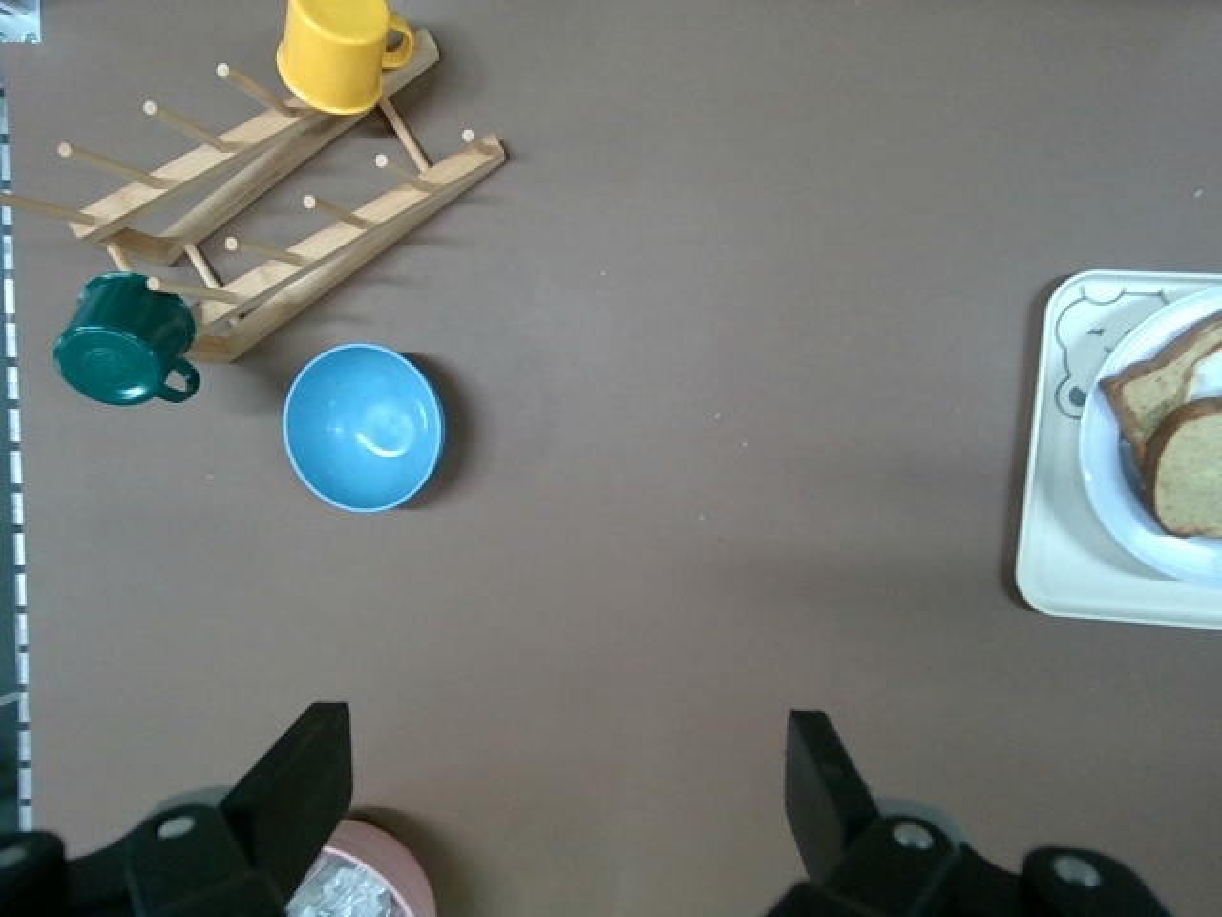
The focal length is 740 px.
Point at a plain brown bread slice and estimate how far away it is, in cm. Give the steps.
Position in the image: (1186, 444)
Opposite edges: (1182, 405), (1182, 533)
Span in pixels = 533 - 405 = 128 px
Actual span ~ 9.4 cm
Depth = focal length * actual span / span in pixels = 740 * 9.4 / 128 = 54.3 cm
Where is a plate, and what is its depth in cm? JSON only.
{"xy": [1114, 482], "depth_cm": 55.2}
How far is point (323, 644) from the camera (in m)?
0.670
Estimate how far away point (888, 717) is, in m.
0.611
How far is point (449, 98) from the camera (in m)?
0.613
